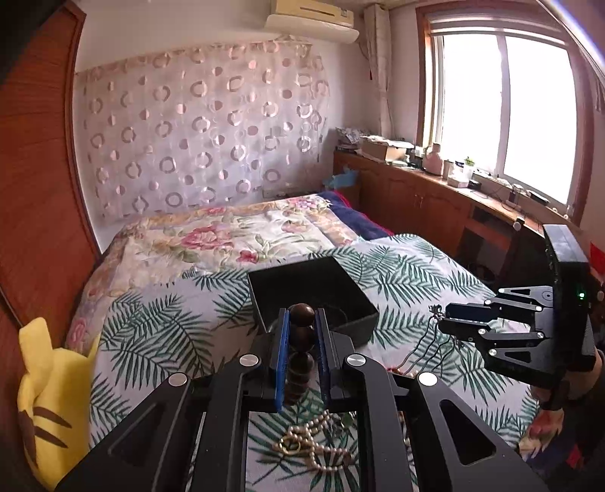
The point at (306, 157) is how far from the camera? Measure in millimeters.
2077 millimeters
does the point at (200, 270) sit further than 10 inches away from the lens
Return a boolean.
true
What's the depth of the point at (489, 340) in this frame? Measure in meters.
0.143 meters
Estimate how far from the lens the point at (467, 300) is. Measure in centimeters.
33.9 centimeters
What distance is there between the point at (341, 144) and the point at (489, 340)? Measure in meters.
2.367 meters
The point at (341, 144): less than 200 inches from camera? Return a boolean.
true
